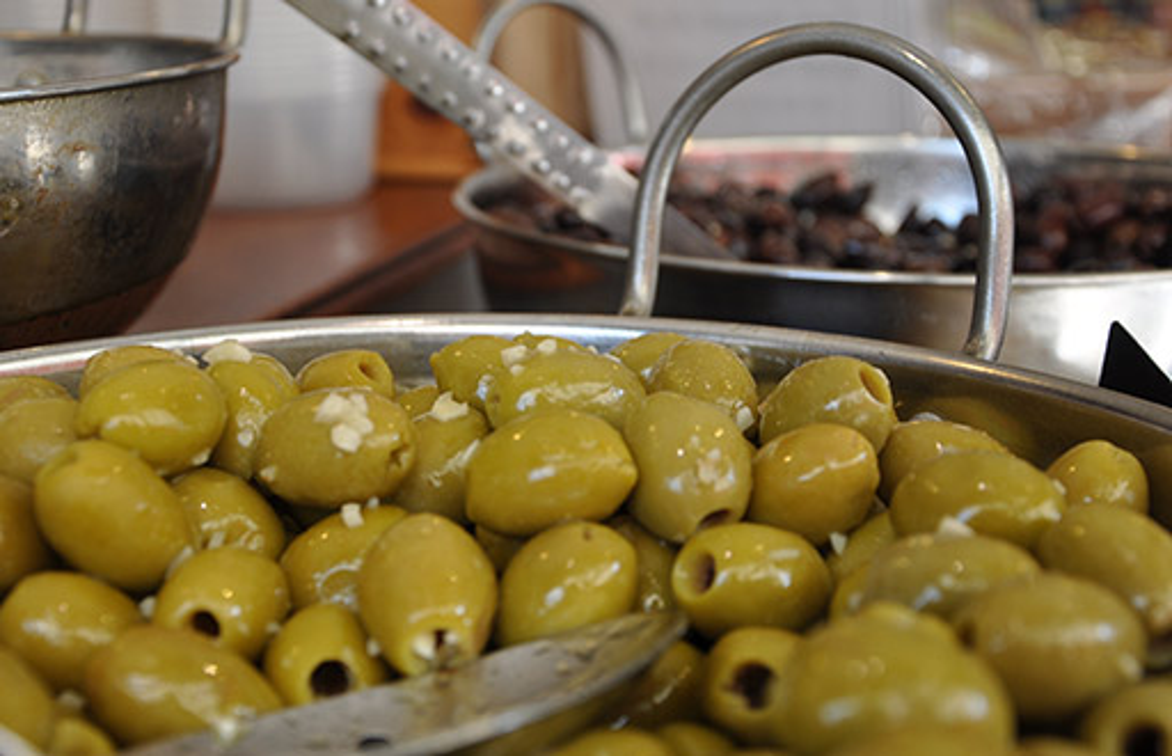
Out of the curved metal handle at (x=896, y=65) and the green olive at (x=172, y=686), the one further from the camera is the curved metal handle.
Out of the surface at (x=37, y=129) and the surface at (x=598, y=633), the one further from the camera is the surface at (x=37, y=129).
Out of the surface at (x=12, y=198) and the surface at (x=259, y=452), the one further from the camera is the surface at (x=12, y=198).
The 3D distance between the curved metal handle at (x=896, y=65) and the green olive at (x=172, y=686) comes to 193 millimetres.
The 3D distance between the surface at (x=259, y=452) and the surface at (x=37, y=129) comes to 111 millimetres.
